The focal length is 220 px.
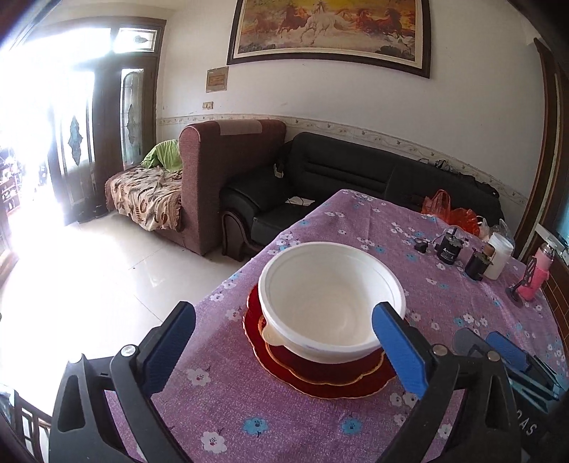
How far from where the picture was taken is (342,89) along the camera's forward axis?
1.450 metres

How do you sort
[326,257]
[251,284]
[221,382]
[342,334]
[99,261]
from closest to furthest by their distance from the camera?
[221,382] → [342,334] → [326,257] → [251,284] → [99,261]

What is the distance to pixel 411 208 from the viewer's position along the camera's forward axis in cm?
130.0

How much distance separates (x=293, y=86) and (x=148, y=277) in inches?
76.81

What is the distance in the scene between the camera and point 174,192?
4.678ft

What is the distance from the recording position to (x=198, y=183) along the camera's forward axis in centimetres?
119.4

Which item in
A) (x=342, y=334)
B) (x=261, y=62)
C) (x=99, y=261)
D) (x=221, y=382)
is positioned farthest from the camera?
(x=261, y=62)

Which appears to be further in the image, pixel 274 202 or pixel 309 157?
pixel 309 157

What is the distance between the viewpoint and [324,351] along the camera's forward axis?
152 millimetres

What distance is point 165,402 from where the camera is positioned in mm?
151

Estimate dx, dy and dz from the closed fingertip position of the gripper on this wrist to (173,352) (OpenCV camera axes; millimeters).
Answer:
(-48, 14, -54)

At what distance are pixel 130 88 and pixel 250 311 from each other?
3.271 m

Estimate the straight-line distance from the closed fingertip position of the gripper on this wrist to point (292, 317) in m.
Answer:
0.115

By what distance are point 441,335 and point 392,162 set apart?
141.7 centimetres

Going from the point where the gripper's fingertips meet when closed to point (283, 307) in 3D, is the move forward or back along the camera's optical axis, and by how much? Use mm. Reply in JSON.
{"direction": "forward", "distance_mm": 102}

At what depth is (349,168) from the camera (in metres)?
1.489

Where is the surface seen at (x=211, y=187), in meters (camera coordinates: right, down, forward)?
(-0.457, -0.329, 1.298)

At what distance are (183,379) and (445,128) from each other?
199.4 cm

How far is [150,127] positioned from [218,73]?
1.343 meters

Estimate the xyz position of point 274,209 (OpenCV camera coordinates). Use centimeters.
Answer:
(-6.1, -19.7, 140.6)

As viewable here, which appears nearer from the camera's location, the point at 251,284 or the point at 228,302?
the point at 228,302

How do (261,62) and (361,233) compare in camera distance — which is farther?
(261,62)

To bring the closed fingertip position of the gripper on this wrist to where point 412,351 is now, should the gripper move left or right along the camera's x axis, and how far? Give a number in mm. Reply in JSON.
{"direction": "right", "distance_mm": 49}

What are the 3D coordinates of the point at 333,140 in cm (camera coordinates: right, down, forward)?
(38.7, -77.0, 155.2)

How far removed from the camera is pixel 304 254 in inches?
10.27

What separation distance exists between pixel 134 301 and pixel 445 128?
2549 mm

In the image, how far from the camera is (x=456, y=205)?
3.861 feet
